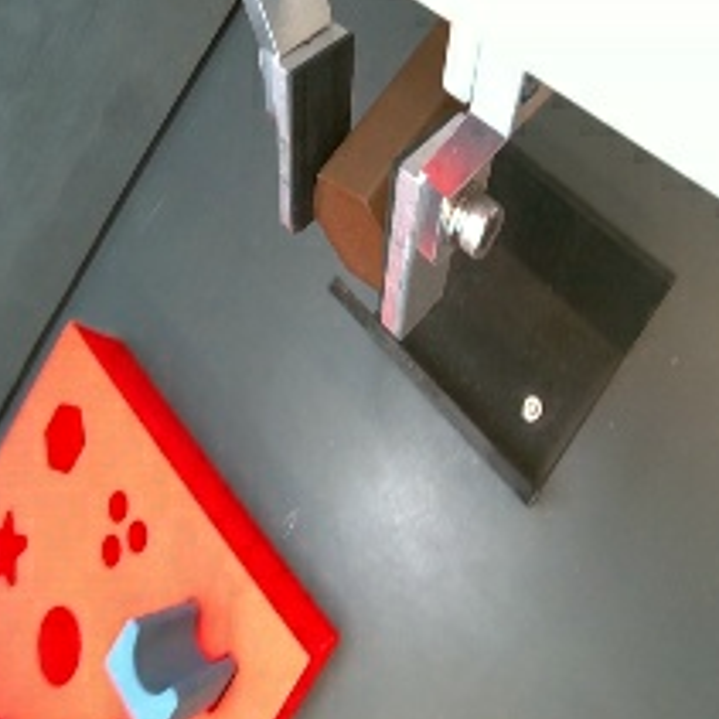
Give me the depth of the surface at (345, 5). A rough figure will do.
37 cm
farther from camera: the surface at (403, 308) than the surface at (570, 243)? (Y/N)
N
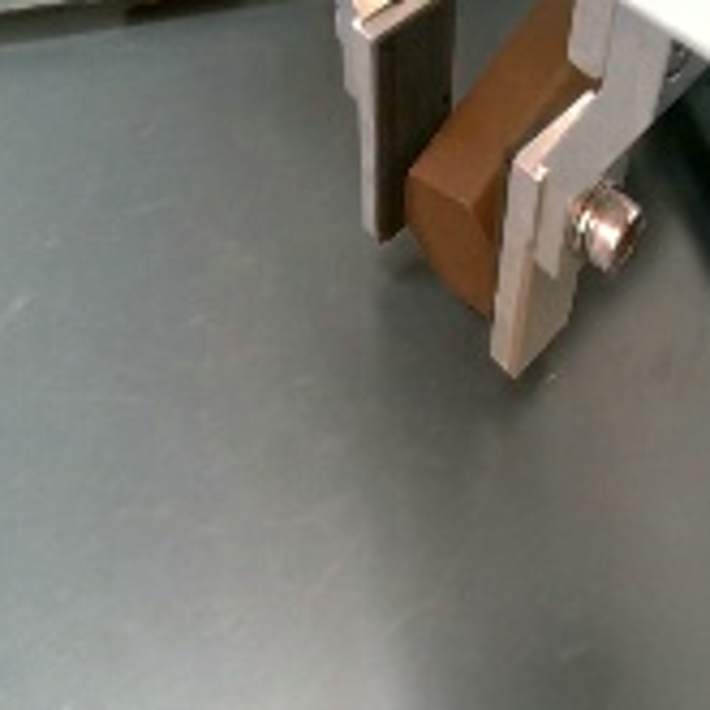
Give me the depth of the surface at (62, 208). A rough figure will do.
19 cm
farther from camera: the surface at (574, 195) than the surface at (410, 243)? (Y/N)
N
